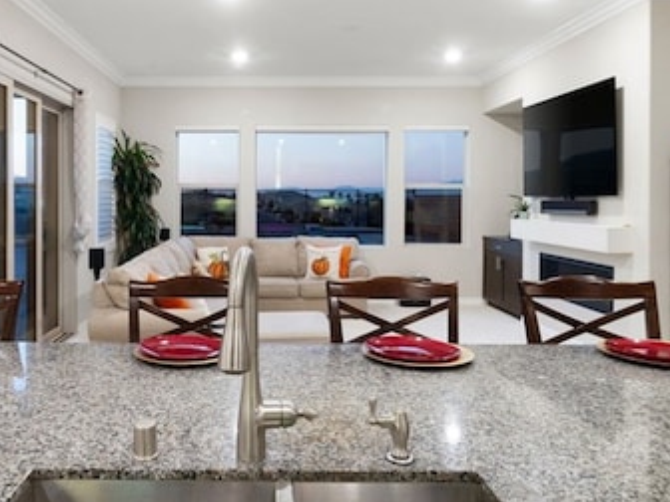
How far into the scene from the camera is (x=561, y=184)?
569 centimetres

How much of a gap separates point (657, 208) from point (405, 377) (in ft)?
12.9

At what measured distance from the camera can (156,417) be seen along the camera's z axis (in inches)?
44.8

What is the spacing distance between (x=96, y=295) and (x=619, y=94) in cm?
421

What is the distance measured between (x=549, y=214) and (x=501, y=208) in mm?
1600

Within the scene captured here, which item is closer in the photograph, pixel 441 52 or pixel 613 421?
pixel 613 421

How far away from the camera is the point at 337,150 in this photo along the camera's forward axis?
25.0 feet

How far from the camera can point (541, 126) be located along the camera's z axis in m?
5.97

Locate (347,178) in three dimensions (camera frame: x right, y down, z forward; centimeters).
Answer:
(12, -94, 769)

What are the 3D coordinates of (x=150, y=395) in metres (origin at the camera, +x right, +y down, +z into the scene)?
(-0.41, 0.32, 1.27)

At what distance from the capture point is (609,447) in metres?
1.12

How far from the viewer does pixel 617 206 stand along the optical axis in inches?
202

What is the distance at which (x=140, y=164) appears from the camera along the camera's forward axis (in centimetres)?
672

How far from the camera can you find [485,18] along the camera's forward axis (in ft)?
16.9

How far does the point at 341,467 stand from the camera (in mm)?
979

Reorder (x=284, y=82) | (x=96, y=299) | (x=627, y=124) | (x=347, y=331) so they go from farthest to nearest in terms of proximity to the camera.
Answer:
1. (x=284, y=82)
2. (x=347, y=331)
3. (x=627, y=124)
4. (x=96, y=299)

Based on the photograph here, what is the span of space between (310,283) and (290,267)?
45.3 inches

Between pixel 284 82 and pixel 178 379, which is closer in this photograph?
pixel 178 379

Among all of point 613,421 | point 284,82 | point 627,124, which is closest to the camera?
point 613,421

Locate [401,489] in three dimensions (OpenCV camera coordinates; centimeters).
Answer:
(10, 38, 101)

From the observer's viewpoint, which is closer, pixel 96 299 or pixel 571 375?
pixel 571 375

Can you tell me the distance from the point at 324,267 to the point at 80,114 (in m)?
2.95

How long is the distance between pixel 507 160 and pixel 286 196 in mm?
2736
